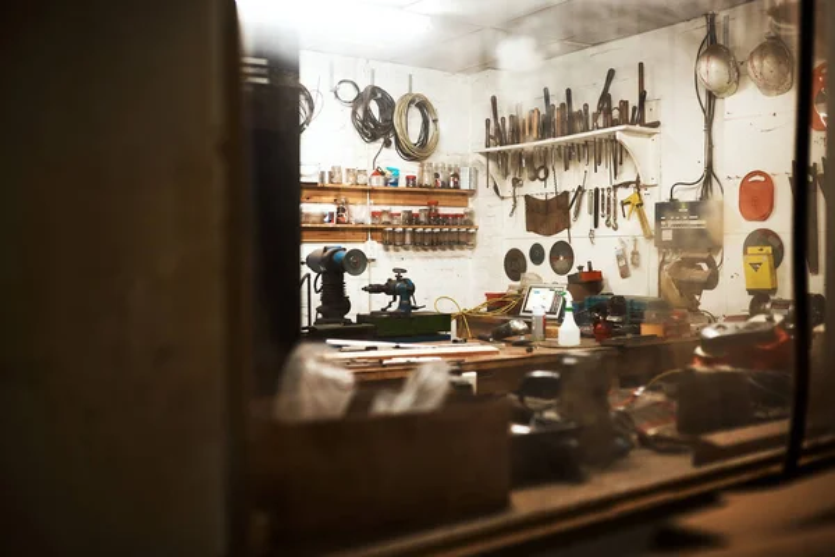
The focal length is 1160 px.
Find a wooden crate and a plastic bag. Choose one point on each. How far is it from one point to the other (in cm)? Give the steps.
Wooden crate: at (382, 471), depth ≈ 274.1 cm
Plastic bag: at (312, 387), depth ≈ 283.1 cm
Offset in the image plane ≈ 25.5 cm
Depth offset = 283.1 − 274.1 = 9.0 cm
Straight-line distance = √(offset in the image plane² + depth offset²) = √(25.5² + 9.0²) = 27.0 cm
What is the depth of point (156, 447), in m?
2.55
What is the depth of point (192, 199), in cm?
257.3
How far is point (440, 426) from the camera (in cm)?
279.8
